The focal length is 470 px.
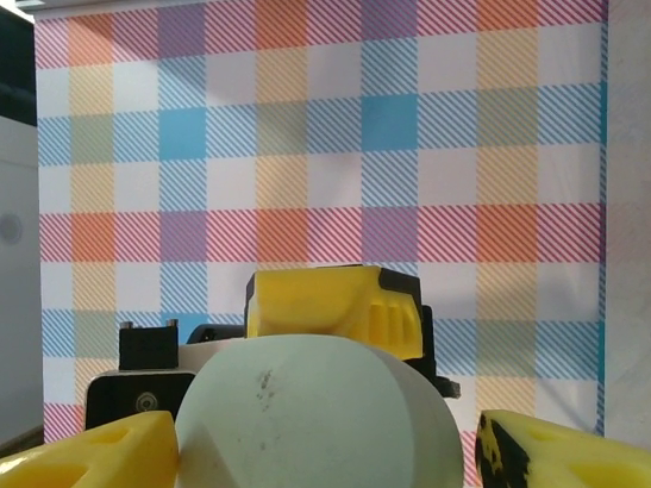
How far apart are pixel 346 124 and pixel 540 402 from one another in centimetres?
52.1

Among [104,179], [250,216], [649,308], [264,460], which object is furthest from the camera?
[104,179]

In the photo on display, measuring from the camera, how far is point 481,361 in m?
0.712

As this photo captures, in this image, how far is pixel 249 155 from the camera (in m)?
0.781

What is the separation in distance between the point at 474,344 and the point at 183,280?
48.9 centimetres

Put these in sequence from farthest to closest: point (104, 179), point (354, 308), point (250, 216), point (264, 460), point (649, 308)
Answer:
point (104, 179) > point (250, 216) > point (649, 308) > point (354, 308) > point (264, 460)

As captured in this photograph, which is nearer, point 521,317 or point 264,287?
point 264,287

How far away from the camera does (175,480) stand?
9.0cm

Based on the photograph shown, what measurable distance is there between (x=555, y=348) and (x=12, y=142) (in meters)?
1.955

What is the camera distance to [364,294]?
0.117 metres

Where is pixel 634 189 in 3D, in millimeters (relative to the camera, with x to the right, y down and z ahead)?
(366, -64, 556)

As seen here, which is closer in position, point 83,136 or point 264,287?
point 264,287

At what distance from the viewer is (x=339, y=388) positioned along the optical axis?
79mm

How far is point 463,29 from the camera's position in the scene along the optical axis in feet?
2.373

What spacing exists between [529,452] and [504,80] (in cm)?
73.9

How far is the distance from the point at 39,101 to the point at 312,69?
514mm

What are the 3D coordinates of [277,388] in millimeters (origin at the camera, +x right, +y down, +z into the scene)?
(-8, 26, 82)

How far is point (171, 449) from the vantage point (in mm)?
88

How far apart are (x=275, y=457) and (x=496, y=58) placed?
29.92 inches

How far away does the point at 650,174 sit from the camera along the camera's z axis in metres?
0.519

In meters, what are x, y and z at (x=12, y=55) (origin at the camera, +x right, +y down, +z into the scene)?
(-1.423, -0.857, 2.112)

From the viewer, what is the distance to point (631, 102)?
1.856ft

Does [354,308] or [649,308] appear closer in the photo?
[354,308]
